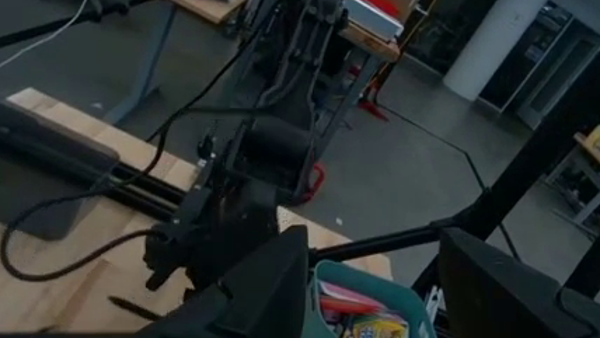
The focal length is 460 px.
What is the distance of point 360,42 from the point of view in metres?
2.218

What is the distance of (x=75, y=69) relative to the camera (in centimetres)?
270.2

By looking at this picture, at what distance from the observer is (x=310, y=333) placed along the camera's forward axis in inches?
24.77

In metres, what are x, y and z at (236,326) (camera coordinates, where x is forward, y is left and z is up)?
(0.063, 0.009, -0.021)

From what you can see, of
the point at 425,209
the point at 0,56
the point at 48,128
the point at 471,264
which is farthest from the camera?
the point at 425,209

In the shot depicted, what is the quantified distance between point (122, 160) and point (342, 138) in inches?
116.25

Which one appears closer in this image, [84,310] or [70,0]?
[84,310]

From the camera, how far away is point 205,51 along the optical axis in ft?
12.689

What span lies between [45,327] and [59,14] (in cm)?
317.1

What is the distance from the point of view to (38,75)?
2.494m

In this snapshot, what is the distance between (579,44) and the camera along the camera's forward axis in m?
5.300

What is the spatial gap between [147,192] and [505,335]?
74.3 cm

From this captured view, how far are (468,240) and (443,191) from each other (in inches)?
152.40

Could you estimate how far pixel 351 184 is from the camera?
3.085 meters

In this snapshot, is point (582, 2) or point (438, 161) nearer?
point (438, 161)

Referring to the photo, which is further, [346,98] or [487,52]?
[487,52]

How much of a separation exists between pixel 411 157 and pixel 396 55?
196.2 cm

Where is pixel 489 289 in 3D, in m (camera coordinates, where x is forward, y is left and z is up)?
(0.076, -0.033, -0.021)

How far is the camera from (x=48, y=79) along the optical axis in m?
2.498

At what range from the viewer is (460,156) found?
4.776m

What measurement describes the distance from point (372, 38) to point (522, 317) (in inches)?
89.15

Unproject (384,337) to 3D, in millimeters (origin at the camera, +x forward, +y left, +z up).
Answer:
(649, -124, -245)

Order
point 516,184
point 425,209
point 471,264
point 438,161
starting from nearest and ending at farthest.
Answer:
point 471,264 < point 516,184 < point 425,209 < point 438,161
